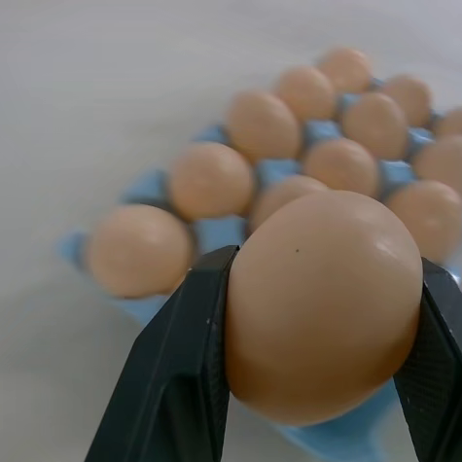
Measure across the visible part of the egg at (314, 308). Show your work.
Real size ≈ 3.6 cm
Edges: (226, 303), (418, 314)
Size in the image = sqrt((418 - 226)^2 + (314 - 303)^2) = 192 px
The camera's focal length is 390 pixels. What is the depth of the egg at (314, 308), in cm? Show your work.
Depth = focal length * real size / size in the image = 390 * 3.6 / 192 = 7.3 cm
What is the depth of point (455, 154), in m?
0.212
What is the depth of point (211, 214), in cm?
16.6
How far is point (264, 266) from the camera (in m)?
0.072
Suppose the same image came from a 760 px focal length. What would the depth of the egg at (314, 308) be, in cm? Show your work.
Depth = focal length * real size / size in the image = 760 * 3.6 / 192 = 14.2 cm
